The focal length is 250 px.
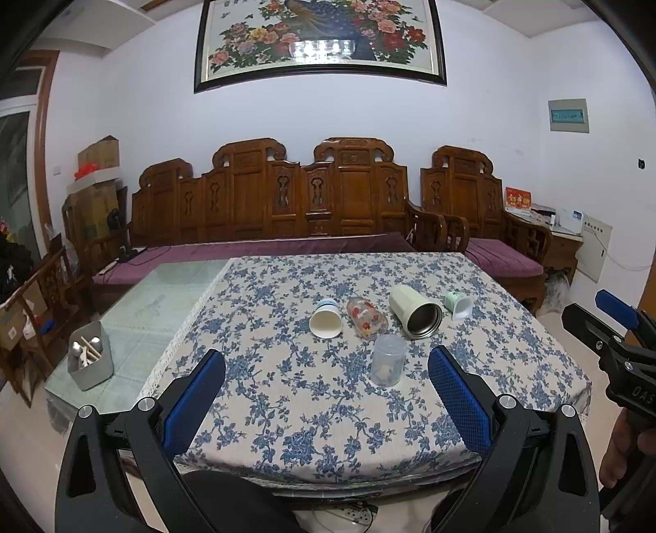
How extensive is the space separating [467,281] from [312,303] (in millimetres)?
530

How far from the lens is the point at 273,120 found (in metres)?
1.429

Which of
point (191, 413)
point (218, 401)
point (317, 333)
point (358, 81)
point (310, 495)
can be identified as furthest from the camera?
point (358, 81)

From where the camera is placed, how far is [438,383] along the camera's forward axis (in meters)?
0.101

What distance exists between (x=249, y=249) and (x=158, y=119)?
1.382 m

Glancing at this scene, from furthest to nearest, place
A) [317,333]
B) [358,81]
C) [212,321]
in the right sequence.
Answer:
1. [358,81]
2. [212,321]
3. [317,333]

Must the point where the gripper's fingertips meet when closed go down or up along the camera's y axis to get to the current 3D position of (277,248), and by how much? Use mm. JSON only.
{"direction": "up", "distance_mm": 207}

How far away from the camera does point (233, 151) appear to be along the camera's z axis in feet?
4.855

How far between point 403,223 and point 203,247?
4.389ft

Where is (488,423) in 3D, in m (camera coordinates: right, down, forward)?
(0.052, 0.047, 0.059)

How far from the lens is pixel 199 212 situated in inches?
62.23

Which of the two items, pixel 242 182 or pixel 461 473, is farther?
pixel 242 182

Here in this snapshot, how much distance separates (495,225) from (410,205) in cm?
75.8

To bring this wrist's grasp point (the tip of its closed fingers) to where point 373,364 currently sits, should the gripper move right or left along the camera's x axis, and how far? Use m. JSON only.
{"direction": "right", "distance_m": 0.079}

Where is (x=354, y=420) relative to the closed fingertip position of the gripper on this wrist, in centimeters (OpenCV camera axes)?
(4.4, 19.2, 22.5)

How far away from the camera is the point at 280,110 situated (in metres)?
1.397

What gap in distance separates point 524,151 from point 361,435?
91.15 inches

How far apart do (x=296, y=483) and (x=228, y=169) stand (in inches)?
68.72

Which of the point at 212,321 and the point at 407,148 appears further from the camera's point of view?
the point at 407,148

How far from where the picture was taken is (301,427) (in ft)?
1.131

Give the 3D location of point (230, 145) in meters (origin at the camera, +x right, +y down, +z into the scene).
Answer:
(-0.668, -0.917, 1.467)

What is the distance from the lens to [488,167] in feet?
4.872

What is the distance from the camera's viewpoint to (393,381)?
0.411 meters

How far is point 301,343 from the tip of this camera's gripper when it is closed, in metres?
0.421

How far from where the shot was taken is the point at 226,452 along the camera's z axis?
0.957 ft

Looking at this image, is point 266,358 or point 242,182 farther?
point 242,182

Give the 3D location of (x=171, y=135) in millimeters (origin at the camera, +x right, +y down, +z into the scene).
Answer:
(-1187, -1092, 1413)
